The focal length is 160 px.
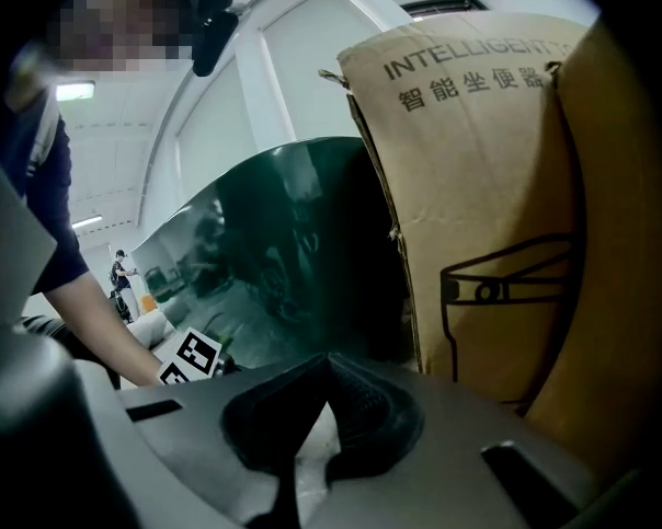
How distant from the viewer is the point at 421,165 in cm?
10.6

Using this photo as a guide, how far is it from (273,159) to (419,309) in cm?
26.8

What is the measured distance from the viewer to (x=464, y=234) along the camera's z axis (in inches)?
4.30

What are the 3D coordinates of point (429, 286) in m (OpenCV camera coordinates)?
(0.091, 0.020, 0.140)

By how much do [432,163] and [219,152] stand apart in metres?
1.807

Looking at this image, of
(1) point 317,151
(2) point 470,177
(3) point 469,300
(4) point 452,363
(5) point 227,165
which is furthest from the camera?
(5) point 227,165

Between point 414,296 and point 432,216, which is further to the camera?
point 414,296

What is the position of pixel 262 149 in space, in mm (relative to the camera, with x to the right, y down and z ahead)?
(-411, -693, 843)

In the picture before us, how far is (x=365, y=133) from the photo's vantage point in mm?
122

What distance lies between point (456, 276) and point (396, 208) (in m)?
0.079

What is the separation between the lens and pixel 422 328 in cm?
16.0

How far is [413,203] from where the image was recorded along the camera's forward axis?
0.393 feet

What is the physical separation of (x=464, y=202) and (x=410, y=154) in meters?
0.054

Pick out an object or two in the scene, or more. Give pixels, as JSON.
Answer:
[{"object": "bathtub wall", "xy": [277, 259]}]

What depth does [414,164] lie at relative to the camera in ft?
0.355

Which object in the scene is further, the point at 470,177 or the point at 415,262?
the point at 415,262

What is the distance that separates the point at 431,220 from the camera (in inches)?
4.60

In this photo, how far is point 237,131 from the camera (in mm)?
1052
